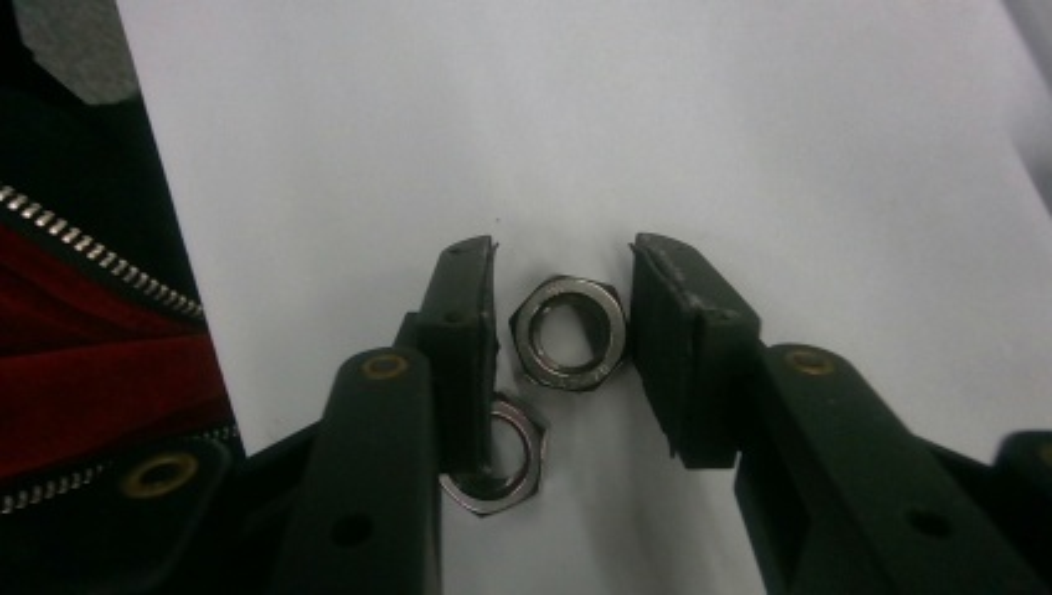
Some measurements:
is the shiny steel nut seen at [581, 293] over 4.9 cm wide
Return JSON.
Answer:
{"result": false}
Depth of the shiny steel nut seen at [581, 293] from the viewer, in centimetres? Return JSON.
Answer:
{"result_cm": 10}
